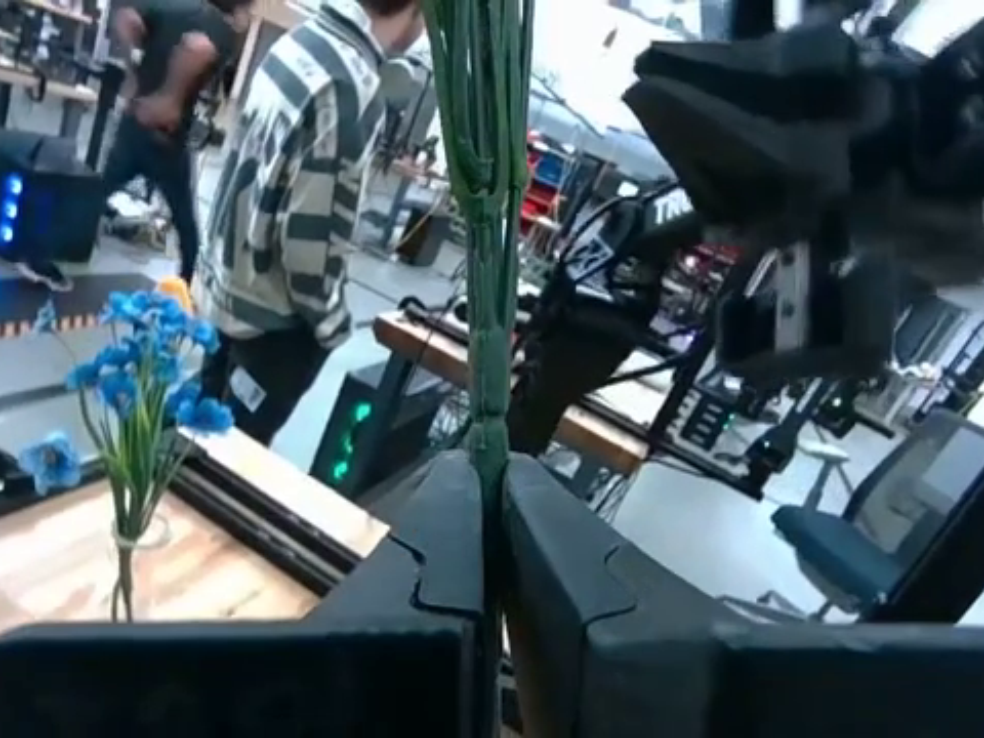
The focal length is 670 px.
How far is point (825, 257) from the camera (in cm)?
24.6
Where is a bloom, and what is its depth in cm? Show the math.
Pixel: (48, 460)
Endpoints: (39, 442), (65, 487)
Apparent size = √((65 - 39)² + (487 - 442)²) = 52 px
Physical size ≈ 2.6 cm
Distance = focal length · physical size / apparent size = 670 · 2.6 / 52 = 33.5 cm
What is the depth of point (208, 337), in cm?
47.6
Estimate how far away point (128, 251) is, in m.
4.017
